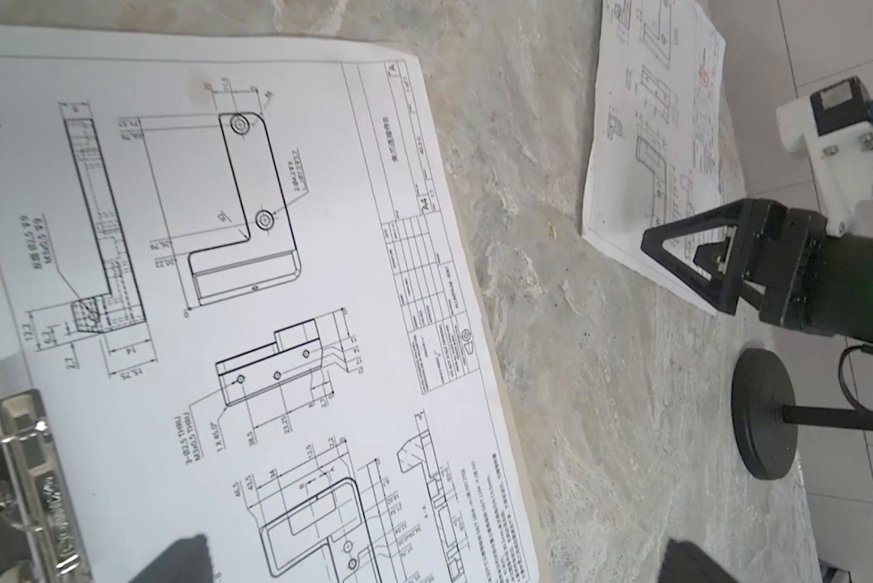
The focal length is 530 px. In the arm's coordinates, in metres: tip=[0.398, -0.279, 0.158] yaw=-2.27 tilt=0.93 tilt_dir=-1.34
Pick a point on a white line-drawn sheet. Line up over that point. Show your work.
White line-drawn sheet: pixel (195, 208)
Where the gripper would land: (197, 475)
Error right in the image ≈ -0.010 m
Error up in the image ≈ 0.096 m
Image right, in the arm's axes = (cos(yaw), sin(yaw)) = (cos(-2.27), sin(-2.27)) = (-0.644, -0.765)
Image up, in the arm's axes = (-sin(yaw), cos(yaw)) = (0.765, -0.644)
Move = error right · image right + error up · image up = -0.010 · (-0.644, -0.765) + 0.096 · (0.765, -0.644) = (0.080, -0.054) m
Target = tip + move = (0.398, -0.279) + (0.080, -0.054) = (0.478, -0.333) m
Distance to move = √(0.080² + (-0.054)²) = 0.097 m
Lined up to begin with (within 0.02 m)? 0.097 ≥ 0.02, so no
